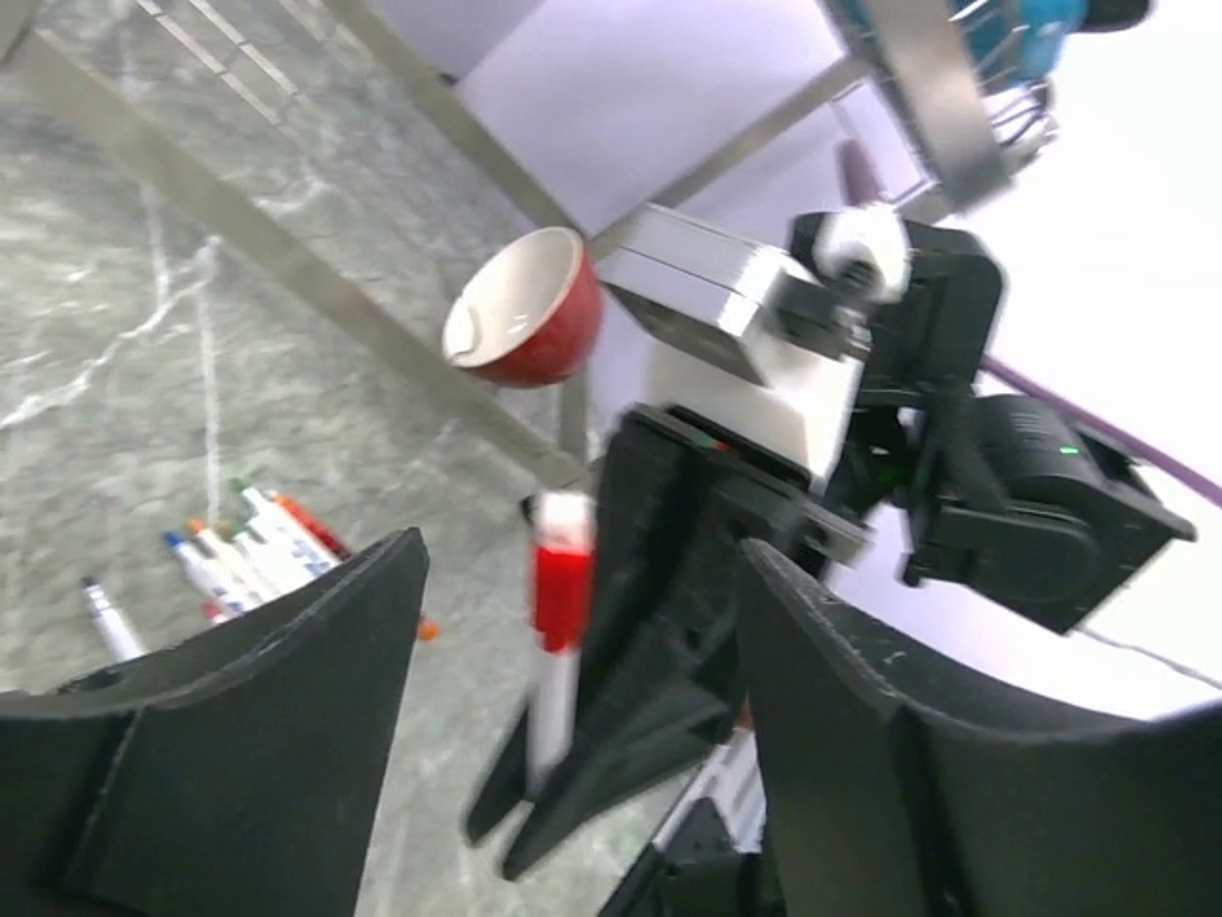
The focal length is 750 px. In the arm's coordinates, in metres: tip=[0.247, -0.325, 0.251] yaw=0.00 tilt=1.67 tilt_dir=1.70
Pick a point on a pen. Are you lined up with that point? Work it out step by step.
Pen: pixel (562, 514)
Spot straight below the gripper: (558, 562)
Gap right in the image ~ -0.004 m
Gap up in the image ~ 0.009 m
Image right, in the arm's axes = (cos(yaw), sin(yaw)) = (cos(0.00), sin(0.00)) = (1.000, 0.000)
Image up, in the arm's axes = (-sin(yaw), cos(yaw)) = (0.000, 1.000)
Move = gap right * image right + gap up * image up = -0.004 * (1.000, 0.000) + 0.009 * (0.000, 1.000) = (-0.004, 0.009) m
Target = tip + move = (0.247, -0.325) + (-0.004, 0.009) = (0.243, -0.316) m
Length of the move = sqrt((-0.004)**2 + 0.009**2) = 0.010 m
Lined up (within 0.02 m)? 0.010 < 0.02, so yes
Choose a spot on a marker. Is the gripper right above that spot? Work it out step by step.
Marker: pixel (121, 639)
Spot straight below the gripper: (558, 562)
Gap right in the image ~ -0.012 m
Gap up in the image ~ 0.070 m, ignoring height (the point only appears below the landing spot because of the viewpoint)
Image right, in the arm's axes = (cos(yaw), sin(yaw)) = (cos(0.00), sin(0.00)) = (1.000, 0.000)
Image up, in the arm's axes = (-sin(yaw), cos(yaw)) = (0.000, 1.000)
Move = gap right * image right + gap up * image up = -0.012 * (1.000, 0.000) + 0.070 * (0.000, 1.000) = (-0.012, 0.070) m
Target = tip + move = (0.247, -0.325) + (-0.012, 0.070) = (0.235, -0.255) m
Length of the move = sqrt((-0.012)**2 + 0.070**2) = 0.071 m
Lined up (within 0.02 m)? 0.071 >= 0.02, so no
